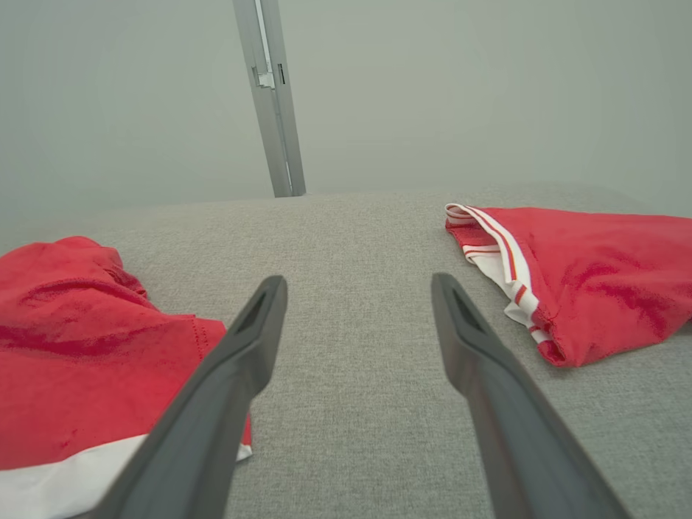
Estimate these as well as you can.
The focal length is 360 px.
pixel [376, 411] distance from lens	20.8 cm.
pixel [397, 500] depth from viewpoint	17.4 cm.
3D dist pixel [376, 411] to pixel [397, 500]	4.5 cm.
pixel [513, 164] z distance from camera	75.5 cm.
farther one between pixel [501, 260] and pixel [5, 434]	Pixel [501, 260].
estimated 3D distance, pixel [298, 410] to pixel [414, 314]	10.5 cm.
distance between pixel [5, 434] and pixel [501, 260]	34.0 cm.
